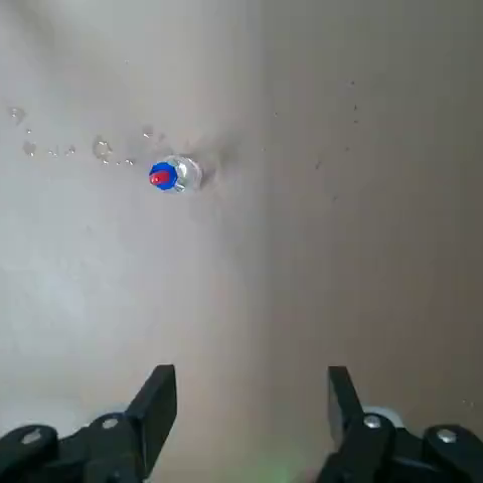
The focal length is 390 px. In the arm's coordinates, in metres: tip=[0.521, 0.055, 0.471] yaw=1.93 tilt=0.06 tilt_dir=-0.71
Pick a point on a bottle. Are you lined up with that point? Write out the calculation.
Bottle: at (176, 173)
Where the gripper would land: (287, 234)
Error right in the picture ≈ -0.142 m
Error up in the picture ≈ 0.094 m
Picture right, in the arm's axes = (cos(yaw), sin(yaw)) = (cos(1.93), sin(1.93)) = (-0.352, 0.936)
Picture up, in the arm's axes = (-sin(yaw), cos(yaw)) = (-0.936, -0.352)
Move = error right * picture right + error up * picture up = -0.142 * (-0.352, 0.936) + 0.094 * (-0.936, -0.352) = (-0.038, -0.166) m
New position = tip + move = (0.521, 0.055) + (-0.038, -0.166) = (0.483, -0.111) m
Length of the move = sqrt((-0.038)^2 + (-0.166)^2) = 0.170 m
Lined up (within 0.02 m)? 0.170 >= 0.02, so no
